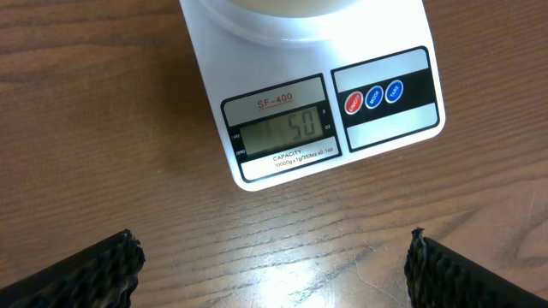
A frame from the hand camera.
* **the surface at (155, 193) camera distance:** 7.4 in
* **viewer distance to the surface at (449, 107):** 8.1 in
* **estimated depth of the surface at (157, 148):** 7.4 in
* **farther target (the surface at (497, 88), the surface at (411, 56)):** the surface at (497, 88)
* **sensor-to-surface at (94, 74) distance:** 7.2 in
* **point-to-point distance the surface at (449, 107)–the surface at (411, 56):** 2.2 in
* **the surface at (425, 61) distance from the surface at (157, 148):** 7.3 in
